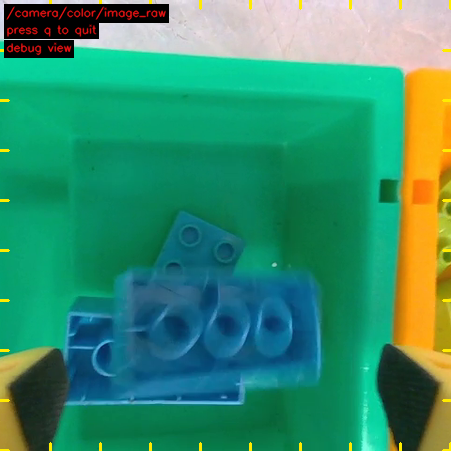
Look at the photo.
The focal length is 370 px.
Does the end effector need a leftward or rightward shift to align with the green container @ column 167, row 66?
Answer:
left
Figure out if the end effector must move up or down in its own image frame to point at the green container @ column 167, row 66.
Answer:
up
